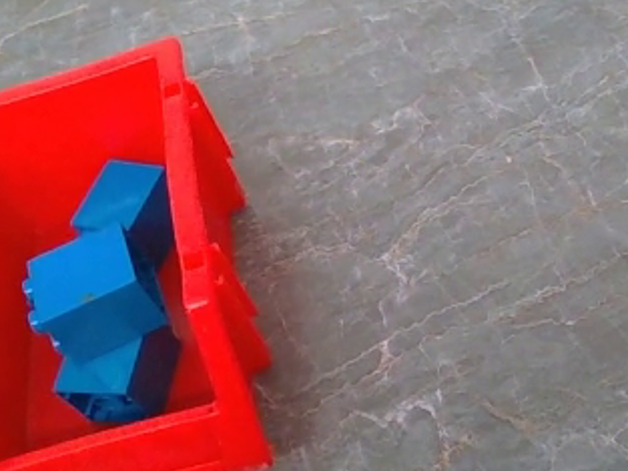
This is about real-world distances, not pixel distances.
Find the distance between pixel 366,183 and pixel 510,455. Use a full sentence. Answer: The real-world distance between pixel 366,183 and pixel 510,455 is approximately 15.1 centimeters.
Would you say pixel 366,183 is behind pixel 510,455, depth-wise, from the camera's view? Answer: Yes
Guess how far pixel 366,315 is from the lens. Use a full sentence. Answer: The camera is separated from pixel 366,315 by 33.4 centimeters.
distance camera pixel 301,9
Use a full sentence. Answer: The camera's distance to pixel 301,9 comes out to 46.7 centimeters.
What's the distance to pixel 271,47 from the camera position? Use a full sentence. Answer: Along the camera's viewing axis, pixel 271,47 is 45.4 centimeters out.
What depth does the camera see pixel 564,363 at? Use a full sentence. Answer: The depth of pixel 564,363 is 29.6 centimeters.
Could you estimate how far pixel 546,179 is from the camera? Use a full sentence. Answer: The distance from the camera to pixel 546,179 is 34.9 centimeters.
